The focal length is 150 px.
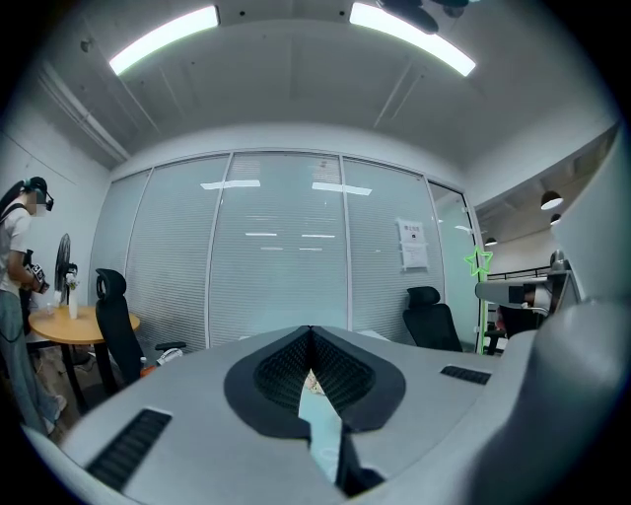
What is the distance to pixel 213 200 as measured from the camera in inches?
45.94

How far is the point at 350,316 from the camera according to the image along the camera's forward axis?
43.74 inches

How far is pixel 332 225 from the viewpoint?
1.245 m

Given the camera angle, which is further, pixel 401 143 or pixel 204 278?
pixel 401 143

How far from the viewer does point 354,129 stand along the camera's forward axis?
1542 mm

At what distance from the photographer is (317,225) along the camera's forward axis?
122.8 cm

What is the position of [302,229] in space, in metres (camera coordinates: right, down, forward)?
(-0.102, -0.187, 1.206)

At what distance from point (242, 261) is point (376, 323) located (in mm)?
1208

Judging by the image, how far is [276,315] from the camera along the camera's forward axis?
1.052m

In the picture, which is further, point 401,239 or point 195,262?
point 401,239

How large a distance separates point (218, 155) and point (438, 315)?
264.6 centimetres

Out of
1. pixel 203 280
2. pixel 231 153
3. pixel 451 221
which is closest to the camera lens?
pixel 203 280

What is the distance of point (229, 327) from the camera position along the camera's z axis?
0.987m

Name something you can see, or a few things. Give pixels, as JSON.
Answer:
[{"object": "person", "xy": [14, 296]}]

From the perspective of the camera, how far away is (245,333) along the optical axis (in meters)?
0.993

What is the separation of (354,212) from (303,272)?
70.7cm

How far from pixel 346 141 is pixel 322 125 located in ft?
1.202

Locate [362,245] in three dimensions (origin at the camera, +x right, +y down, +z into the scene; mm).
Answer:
(413, -61, 1254)
